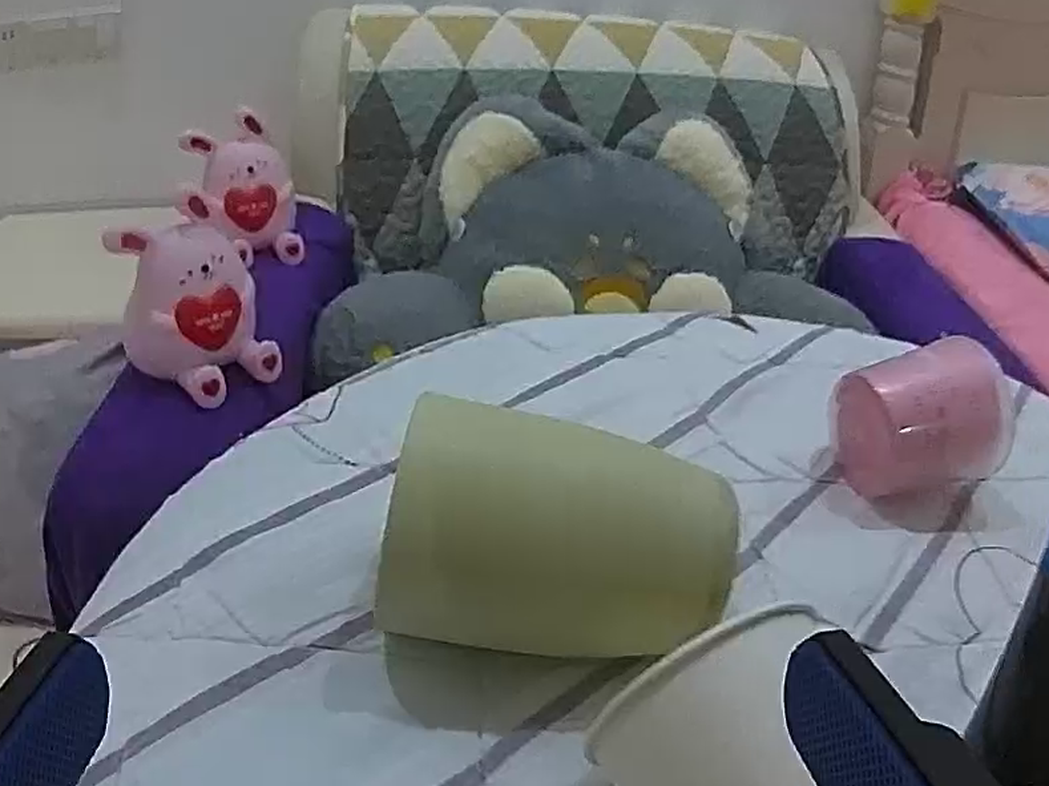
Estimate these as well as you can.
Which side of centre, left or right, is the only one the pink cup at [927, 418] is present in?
Right
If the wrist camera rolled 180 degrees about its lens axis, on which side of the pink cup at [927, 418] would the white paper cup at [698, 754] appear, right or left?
Right
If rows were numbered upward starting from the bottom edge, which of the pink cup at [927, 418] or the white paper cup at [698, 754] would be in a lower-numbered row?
The white paper cup
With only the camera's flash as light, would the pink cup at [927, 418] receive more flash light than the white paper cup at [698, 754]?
No
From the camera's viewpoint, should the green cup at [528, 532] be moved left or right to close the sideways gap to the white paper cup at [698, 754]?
Right
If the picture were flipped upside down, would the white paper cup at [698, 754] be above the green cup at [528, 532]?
Yes
